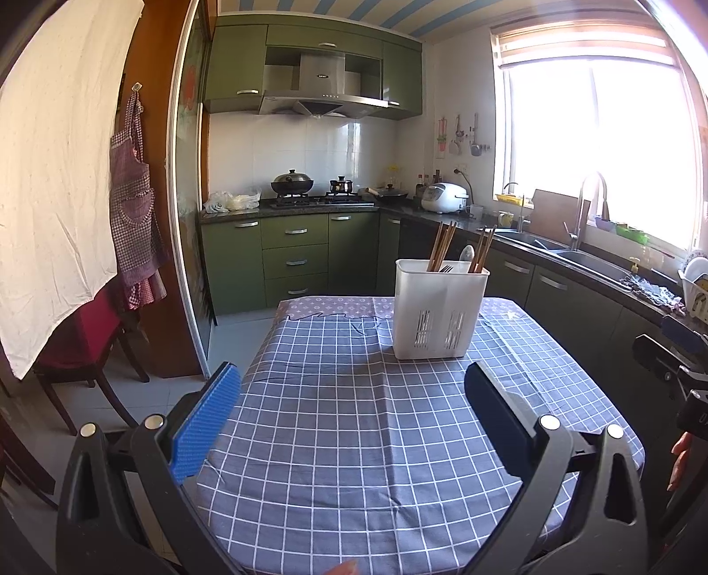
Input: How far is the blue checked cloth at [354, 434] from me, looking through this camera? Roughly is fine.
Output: 30 cm
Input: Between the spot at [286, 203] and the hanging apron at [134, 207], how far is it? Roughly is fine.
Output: 118 cm
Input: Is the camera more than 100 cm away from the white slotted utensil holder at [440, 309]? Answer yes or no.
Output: no
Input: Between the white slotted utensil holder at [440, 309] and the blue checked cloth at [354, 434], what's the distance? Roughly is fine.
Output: 22 cm
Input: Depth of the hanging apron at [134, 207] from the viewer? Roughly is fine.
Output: 84 cm
